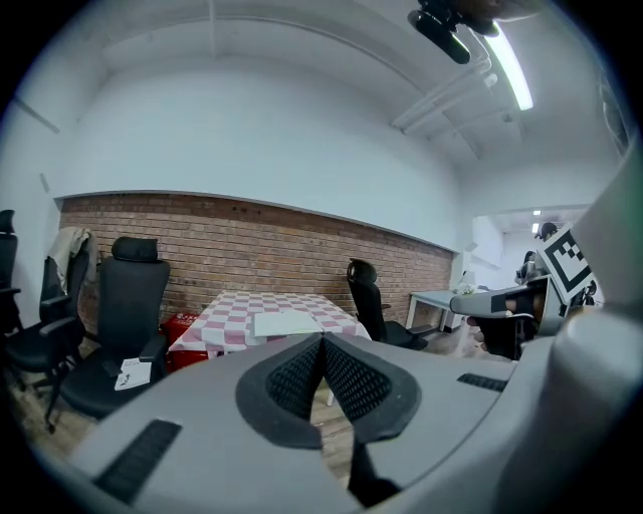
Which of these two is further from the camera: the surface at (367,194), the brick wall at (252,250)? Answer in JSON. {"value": "surface at (367,194)"}
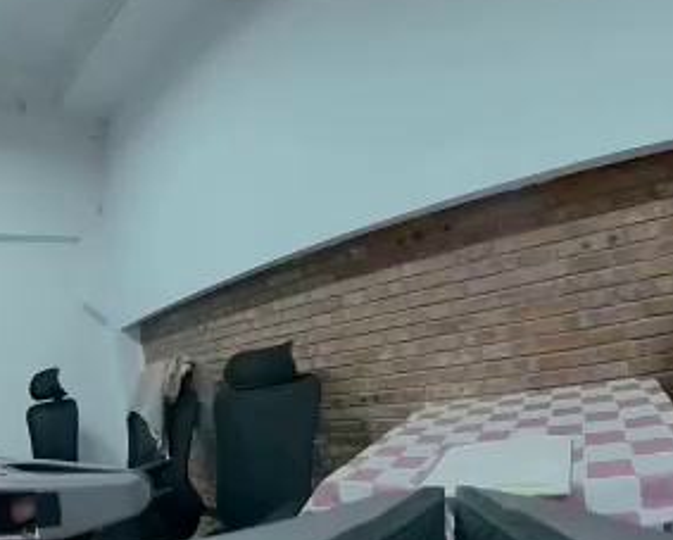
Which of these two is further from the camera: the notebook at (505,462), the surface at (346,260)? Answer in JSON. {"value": "surface at (346,260)"}
